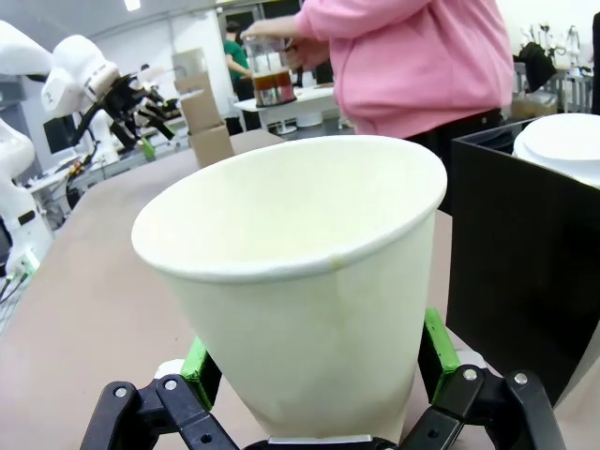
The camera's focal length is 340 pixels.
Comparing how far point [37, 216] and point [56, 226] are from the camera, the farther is point [56, 226].
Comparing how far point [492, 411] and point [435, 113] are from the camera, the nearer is point [492, 411].
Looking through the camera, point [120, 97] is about 579 mm away.
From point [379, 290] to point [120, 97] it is 695 mm.
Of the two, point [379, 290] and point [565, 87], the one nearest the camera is point [379, 290].
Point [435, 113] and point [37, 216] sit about 996 mm from each other.
